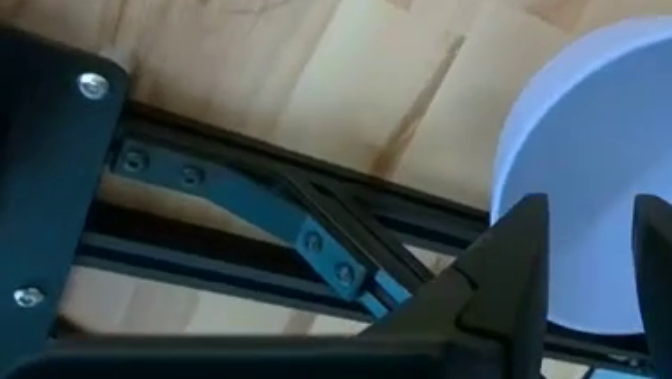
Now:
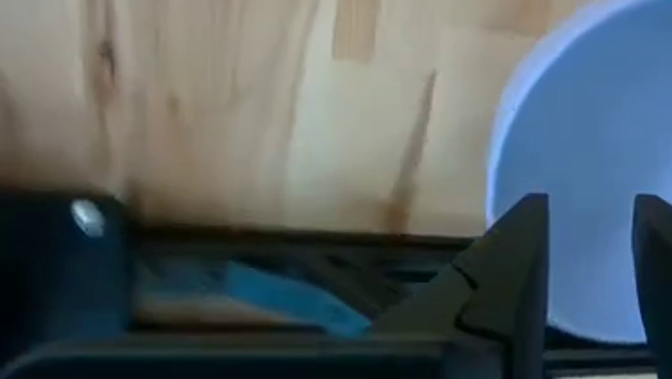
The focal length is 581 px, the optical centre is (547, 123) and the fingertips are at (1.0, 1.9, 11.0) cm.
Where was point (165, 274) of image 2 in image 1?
[149, 161]
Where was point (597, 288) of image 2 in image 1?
[573, 281]
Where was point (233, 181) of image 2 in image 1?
[237, 86]
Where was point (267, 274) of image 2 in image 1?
[254, 185]
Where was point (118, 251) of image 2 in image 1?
[110, 128]
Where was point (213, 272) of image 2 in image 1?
[199, 170]
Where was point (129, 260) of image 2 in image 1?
[117, 139]
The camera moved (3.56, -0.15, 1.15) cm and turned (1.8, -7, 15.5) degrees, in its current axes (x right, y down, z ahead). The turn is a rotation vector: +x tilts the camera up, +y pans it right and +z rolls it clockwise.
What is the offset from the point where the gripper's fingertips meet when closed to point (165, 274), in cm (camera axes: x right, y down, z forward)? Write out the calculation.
Same point in image 1: (149, 161)
Lens distortion: small
Without the rotation = (149, 161) rotated by (-1.8, 7, -15.5) degrees = (268, 265)
Disparity in x = 268 - 165 = 103 px
Pixels from centre = 268 - 547 = -279 px
Depth = (focal length × move right - pixels from centre × move ahead) / disparity = (581 × 3.56 - (-279) × 1.15) / 103 = (2068.36 - (-320.85)) / 103 = 2389.21 / 103 = 23.2 cm
Right of the camera ≈ -15.5 cm
Down from the camera ≈ 6.1 cm
From the fingertips = (right, down, depth) - fingertips = (-15.5, 6.1, 23.2) - (1.0, 1.9, 11.0) = (-16.5, 4.2, 12.2) cm
If I closed now, would that point be between the fingertips? no
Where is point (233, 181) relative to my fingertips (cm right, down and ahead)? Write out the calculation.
Same point in image 1: (237, 86)
Lens distortion: small
Without the rotation = (237, 86) rotated by (-1.8, 7, -15.5) degrees = (326, 176)
Disparity in x = 326 - 233 = 93 px
Pixels from centre = 326 - 547 = -221 px
Depth = (focal length × move right - pixels from centre × move ahead) / disparity = (581 × 3.56 - (-221) × 1.15) / 93 = (2068.36 - (-254.15)) / 93 = 2322.51 / 93 = 25.0 cm
Right of the camera = (x - centre x) × depth / focal length = (233 - 547) × 25.0 / 581 = -13.5 cm
Down from the camera = (y - centre y) × depth / focal length = (181 - 123) × 25.0 / 581 = 2.5 cm
From the fingertips = (right, down, depth) - fingertips = (-13.5, 2.5, 25.0) - (1.0, 1.9, 11.0) = (-14.5, 0.6, 14.0) cm
If I closed now, would that point be between the fingertips? no
